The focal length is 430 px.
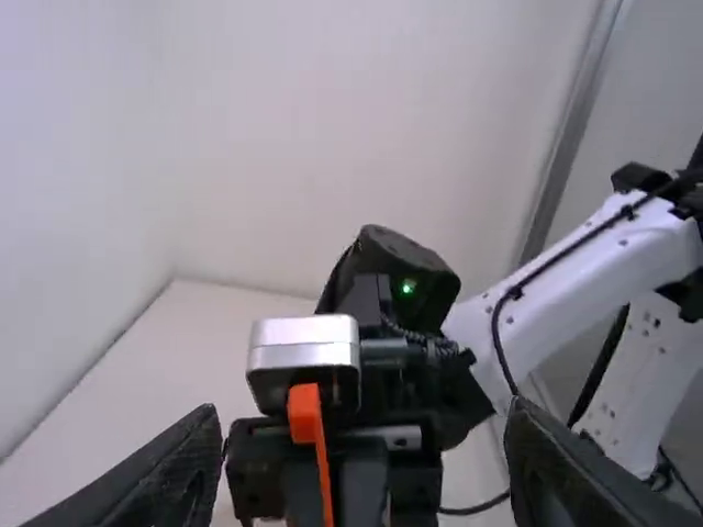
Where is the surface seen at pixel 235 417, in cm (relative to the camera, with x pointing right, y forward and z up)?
(-19.3, 65.9, -23.2)

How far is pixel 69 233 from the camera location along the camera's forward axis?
0.615 metres

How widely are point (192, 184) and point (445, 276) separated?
0.766 metres

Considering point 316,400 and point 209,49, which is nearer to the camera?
point 316,400

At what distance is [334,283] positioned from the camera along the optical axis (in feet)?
0.882

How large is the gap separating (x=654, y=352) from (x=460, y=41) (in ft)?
2.083

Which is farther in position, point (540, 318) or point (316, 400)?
point (540, 318)

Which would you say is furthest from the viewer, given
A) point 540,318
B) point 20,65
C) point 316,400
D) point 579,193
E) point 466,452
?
point 579,193

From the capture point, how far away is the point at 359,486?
172mm

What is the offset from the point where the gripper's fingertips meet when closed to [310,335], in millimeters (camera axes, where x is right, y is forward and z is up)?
(-19, 64, 9)

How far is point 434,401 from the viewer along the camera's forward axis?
0.908ft

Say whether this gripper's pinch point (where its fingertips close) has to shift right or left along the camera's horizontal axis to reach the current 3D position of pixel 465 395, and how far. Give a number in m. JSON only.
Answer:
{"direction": "right", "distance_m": 0.071}

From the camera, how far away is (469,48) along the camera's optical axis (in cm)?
77.6

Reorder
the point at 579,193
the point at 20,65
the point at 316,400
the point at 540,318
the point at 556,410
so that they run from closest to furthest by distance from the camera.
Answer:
the point at 316,400 < the point at 540,318 < the point at 20,65 < the point at 556,410 < the point at 579,193

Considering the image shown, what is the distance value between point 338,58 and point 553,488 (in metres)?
0.829

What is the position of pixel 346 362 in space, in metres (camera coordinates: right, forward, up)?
(-0.005, 0.154, -0.034)

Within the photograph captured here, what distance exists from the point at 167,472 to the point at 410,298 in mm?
192

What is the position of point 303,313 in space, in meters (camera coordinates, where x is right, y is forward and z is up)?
(-0.127, 0.953, -0.101)

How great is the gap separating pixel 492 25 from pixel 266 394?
81.1cm

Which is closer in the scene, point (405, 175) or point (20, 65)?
point (20, 65)

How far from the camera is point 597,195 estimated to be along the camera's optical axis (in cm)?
84.5

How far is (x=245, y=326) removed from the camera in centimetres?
87.9

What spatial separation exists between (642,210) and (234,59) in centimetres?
72.9

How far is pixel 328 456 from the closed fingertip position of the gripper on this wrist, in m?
0.101

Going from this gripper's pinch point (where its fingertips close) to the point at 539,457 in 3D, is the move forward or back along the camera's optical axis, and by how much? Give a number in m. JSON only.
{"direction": "back", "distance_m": 0.018}

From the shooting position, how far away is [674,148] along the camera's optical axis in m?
0.781

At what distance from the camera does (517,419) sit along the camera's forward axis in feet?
0.286
